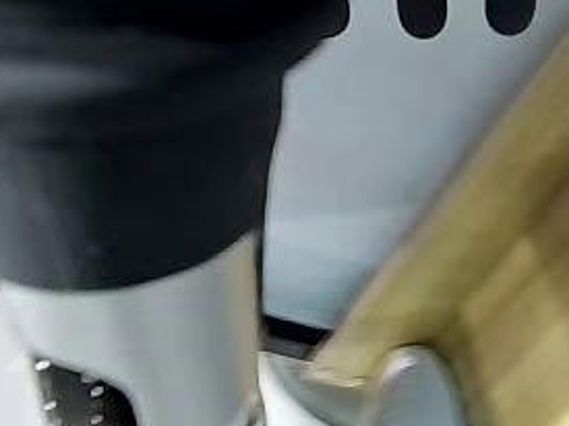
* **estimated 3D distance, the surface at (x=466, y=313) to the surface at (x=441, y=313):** 0.018 metres
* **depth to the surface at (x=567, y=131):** 0.371 metres
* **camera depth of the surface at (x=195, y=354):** 0.072 metres
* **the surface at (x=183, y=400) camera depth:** 0.076 metres
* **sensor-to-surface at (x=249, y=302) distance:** 0.075 metres
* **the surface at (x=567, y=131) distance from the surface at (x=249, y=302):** 0.350 metres
